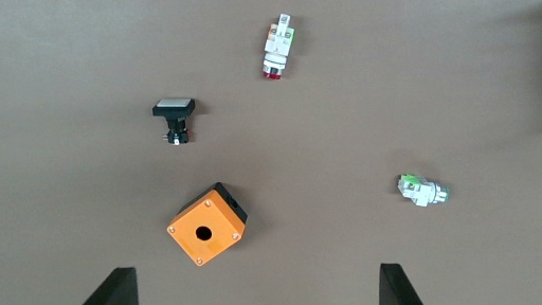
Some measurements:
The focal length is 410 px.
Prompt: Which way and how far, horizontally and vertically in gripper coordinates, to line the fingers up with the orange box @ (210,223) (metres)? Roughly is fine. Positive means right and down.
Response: -0.09, 0.11

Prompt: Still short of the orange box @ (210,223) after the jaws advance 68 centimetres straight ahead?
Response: nope

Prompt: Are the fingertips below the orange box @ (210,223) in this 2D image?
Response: yep

